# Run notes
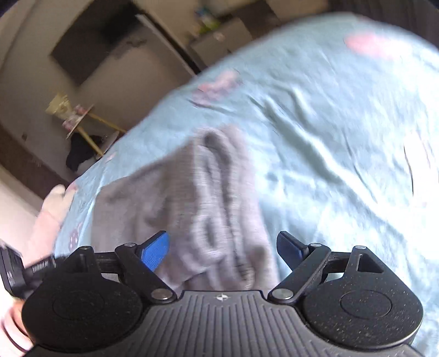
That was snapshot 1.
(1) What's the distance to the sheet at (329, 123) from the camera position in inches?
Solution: 8.6 in
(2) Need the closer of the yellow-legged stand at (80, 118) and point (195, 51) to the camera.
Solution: Point (195, 51)
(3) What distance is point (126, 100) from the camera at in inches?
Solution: 69.5 in
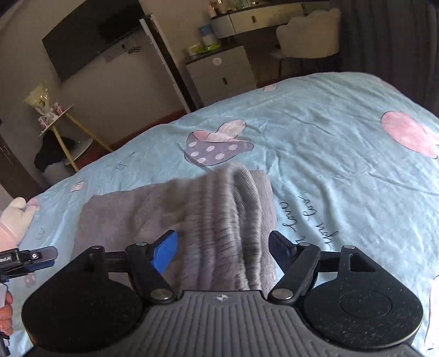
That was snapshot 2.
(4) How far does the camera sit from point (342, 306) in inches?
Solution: 1.8 in
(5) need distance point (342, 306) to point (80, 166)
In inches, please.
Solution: 81.9 in
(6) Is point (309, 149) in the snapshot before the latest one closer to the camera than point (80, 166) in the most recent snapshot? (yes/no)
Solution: Yes
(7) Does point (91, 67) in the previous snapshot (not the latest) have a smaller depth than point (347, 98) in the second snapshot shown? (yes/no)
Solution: No
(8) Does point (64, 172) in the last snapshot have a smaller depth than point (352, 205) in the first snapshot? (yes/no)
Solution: No
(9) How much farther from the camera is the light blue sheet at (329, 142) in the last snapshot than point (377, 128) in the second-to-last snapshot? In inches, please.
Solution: 4.2 in
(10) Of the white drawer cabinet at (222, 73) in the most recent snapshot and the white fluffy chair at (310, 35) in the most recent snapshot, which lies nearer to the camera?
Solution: The white fluffy chair
